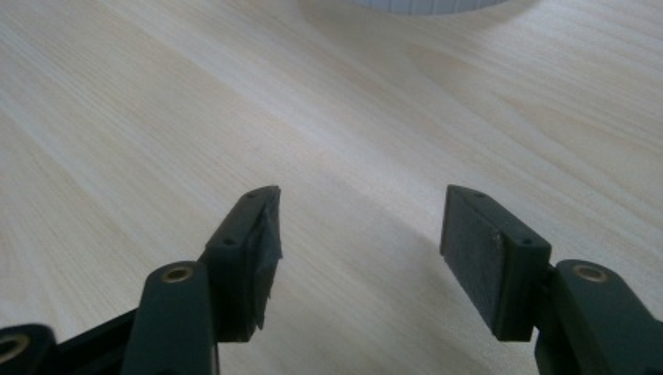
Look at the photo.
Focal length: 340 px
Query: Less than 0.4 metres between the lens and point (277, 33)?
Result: yes
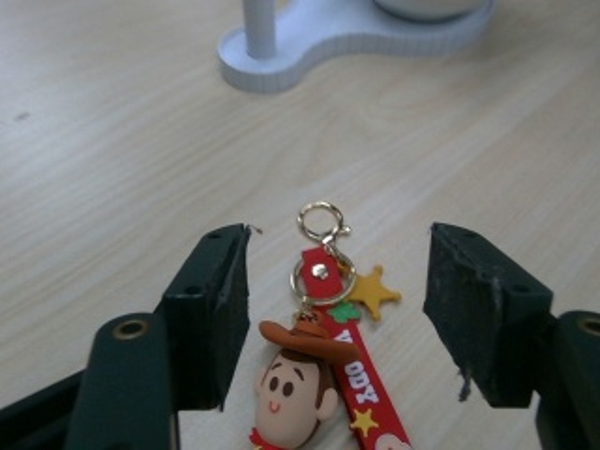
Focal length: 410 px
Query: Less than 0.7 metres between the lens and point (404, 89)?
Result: yes
